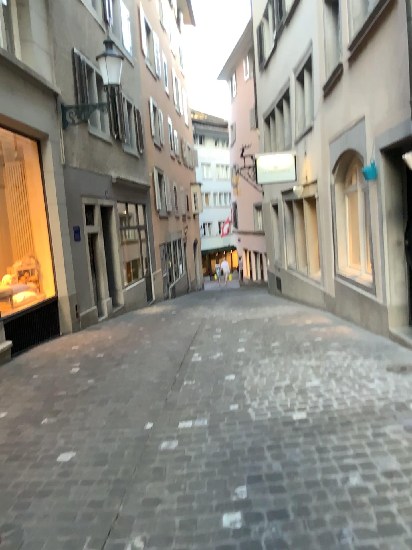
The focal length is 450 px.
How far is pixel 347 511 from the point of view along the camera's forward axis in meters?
2.16

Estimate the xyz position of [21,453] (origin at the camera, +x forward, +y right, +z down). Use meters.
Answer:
(3.06, -1.24, 1.25)

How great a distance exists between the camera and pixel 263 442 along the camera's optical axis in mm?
2971

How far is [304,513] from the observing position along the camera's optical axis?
2172 millimetres

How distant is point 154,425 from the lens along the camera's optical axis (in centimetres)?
347

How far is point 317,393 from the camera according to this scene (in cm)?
378

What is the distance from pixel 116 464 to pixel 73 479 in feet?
0.92

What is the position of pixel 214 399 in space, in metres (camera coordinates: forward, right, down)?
(3.93, 0.08, 1.13)

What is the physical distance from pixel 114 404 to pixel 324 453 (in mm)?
1996

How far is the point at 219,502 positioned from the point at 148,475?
54cm

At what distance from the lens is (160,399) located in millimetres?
4070

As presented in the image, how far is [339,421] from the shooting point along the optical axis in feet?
10.4

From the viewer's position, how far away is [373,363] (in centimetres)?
445

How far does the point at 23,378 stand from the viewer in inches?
197

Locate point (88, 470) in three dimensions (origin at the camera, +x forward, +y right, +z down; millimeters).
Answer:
(2789, -721, 1240)
